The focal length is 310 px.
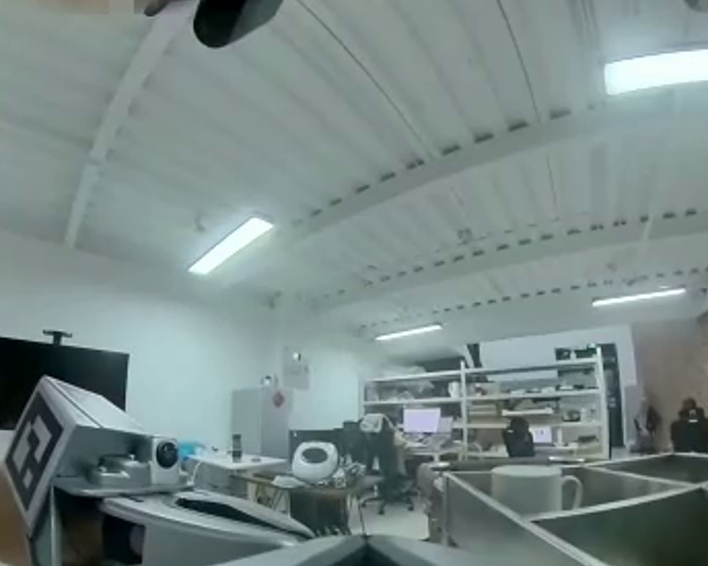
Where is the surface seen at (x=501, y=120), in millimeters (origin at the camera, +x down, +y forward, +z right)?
(-1046, 1822, 869)

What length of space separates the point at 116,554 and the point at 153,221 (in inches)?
122.36

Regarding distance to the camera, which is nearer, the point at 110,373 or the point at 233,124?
the point at 233,124

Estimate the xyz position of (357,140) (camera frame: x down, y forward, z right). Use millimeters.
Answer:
(-933, 2074, 14)

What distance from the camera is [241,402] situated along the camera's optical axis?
316.6 cm

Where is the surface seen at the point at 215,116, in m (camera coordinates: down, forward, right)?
(-1.047, 1.839, -0.829)

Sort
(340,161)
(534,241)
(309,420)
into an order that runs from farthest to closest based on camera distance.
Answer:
(309,420), (534,241), (340,161)

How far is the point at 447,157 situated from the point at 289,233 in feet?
4.85

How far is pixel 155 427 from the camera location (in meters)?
2.57

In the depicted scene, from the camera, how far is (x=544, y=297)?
3.52 metres

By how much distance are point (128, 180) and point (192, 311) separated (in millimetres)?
1574

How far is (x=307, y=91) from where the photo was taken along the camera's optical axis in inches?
68.77

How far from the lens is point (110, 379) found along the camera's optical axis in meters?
2.25

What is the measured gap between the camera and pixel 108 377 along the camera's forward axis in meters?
2.24

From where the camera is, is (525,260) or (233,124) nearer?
(233,124)

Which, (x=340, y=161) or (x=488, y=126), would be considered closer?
(x=488, y=126)

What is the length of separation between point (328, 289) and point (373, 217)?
57.27 inches

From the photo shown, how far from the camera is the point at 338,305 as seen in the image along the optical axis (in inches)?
155.18

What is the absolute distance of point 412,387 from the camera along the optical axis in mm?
3841

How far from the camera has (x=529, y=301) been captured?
3.60 metres

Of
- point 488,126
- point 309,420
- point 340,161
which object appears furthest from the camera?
point 309,420

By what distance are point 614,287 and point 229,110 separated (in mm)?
4064

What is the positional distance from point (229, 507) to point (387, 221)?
8.681ft
